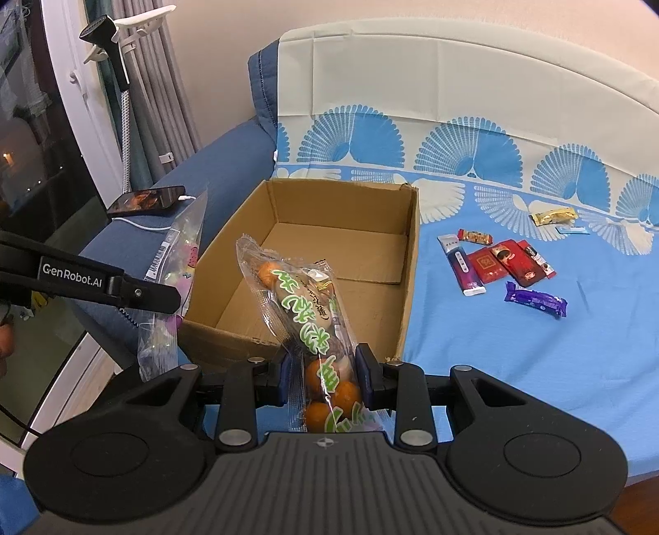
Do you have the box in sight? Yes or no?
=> Yes.
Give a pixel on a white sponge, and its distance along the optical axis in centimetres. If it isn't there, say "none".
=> none
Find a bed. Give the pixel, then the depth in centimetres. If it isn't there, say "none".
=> x=536, y=371, 35.3 cm
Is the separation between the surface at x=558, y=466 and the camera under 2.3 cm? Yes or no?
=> No.
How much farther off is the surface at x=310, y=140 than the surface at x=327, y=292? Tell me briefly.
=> Estimated 58.8 cm.
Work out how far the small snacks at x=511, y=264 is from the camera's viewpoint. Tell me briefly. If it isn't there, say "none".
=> About 50.3 cm from the camera.
